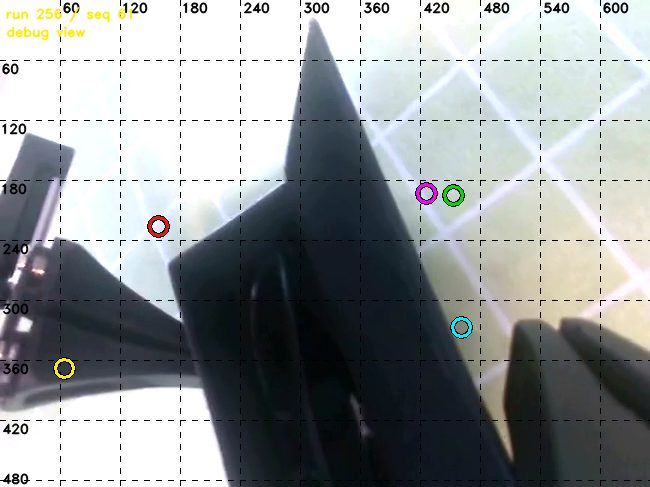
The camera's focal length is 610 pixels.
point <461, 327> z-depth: 237 millimetres
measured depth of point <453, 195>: 248 millimetres
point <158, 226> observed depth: 343 millimetres
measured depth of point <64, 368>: 212 millimetres
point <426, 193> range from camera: 255 millimetres
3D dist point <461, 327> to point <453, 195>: 53 millimetres
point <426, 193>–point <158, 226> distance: 161 millimetres
